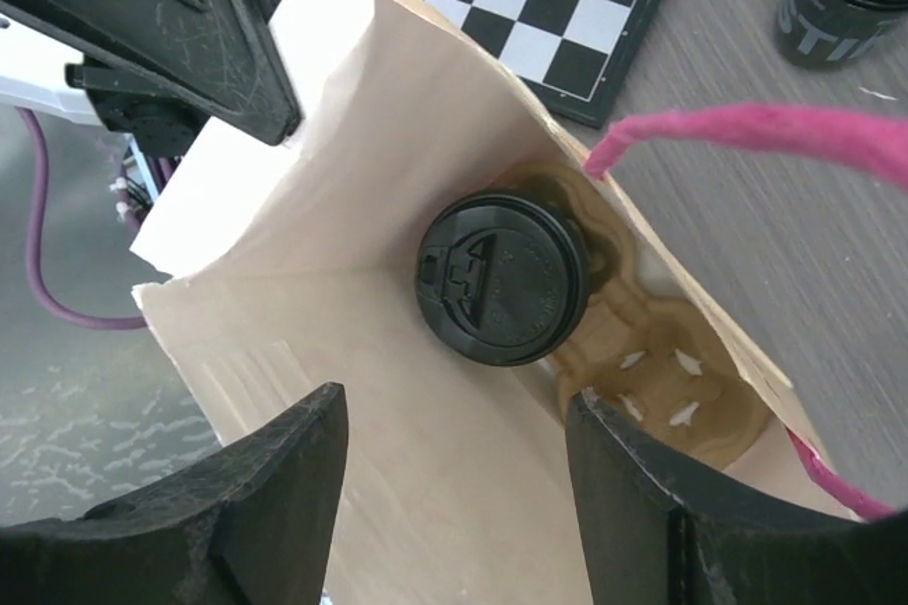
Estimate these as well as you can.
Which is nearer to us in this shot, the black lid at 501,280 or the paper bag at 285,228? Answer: The paper bag
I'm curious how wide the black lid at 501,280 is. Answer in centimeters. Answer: 8.5 cm
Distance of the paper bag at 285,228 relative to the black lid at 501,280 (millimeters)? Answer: 119 mm
